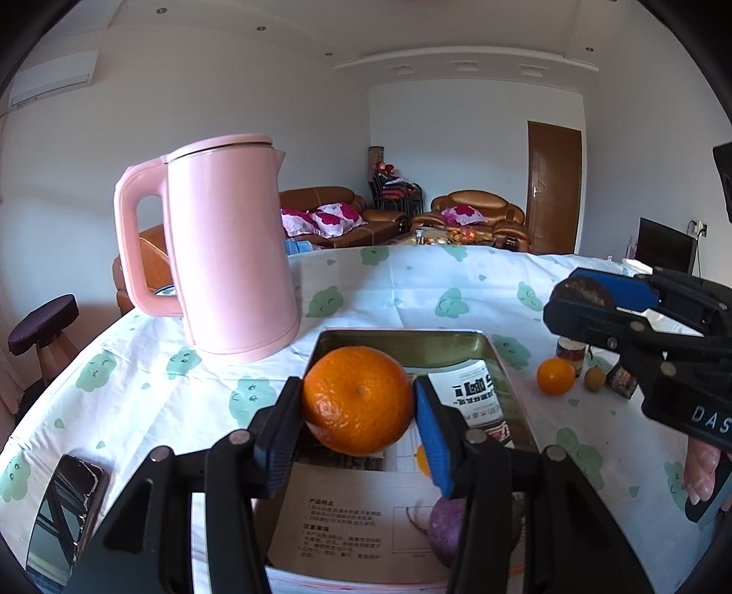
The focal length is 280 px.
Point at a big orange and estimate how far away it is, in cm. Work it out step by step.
Location: (357, 392)
Endpoints: (302, 401), (413, 401)
Apparent size = 413 - 302 = 111 px
Actual size ≈ 4.3 cm
Depth = focal length * actual size / apparent size = 280 * 4.3 / 111 = 10.8 cm
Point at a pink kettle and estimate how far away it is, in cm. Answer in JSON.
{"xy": [217, 190], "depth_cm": 20.9}
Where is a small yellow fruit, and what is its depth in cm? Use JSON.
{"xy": [593, 376], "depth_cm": 19.9}
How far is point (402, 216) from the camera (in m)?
3.49
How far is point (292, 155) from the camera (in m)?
2.85
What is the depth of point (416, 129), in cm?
370.2
